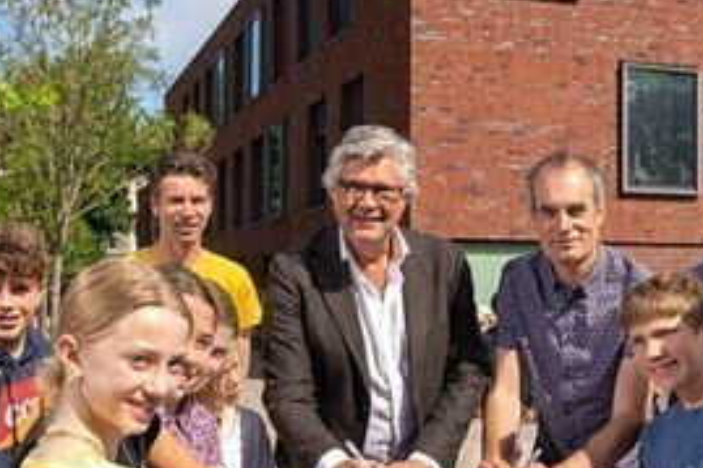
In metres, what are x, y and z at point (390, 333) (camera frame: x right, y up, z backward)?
(0.13, -0.32, -3.59)

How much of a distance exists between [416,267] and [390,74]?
13.3 metres

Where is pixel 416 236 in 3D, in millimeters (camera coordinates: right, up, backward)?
(224, -9, -3763)

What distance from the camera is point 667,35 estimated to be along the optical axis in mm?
16840

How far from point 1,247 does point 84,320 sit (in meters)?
1.90

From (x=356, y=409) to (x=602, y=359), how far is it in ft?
2.66

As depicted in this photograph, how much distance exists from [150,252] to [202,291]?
6.73ft

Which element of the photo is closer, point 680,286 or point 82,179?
point 680,286

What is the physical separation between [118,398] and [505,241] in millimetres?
14255

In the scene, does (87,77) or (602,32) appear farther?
(87,77)

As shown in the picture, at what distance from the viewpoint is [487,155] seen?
52.2 feet

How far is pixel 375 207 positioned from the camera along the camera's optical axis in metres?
3.49

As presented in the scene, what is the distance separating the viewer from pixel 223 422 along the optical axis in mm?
3574

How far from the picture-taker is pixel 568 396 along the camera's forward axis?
3.30 m

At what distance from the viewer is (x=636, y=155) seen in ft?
54.5

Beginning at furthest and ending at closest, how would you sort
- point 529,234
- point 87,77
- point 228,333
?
point 87,77 → point 529,234 → point 228,333

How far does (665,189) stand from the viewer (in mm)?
16563

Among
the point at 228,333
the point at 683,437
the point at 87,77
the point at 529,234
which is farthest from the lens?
the point at 87,77

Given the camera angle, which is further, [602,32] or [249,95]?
[249,95]

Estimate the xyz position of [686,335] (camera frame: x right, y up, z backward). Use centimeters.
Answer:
(83, -25, -268)

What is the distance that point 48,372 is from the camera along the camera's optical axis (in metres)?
2.15

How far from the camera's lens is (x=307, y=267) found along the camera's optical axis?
363cm

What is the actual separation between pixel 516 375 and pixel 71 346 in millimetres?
1826
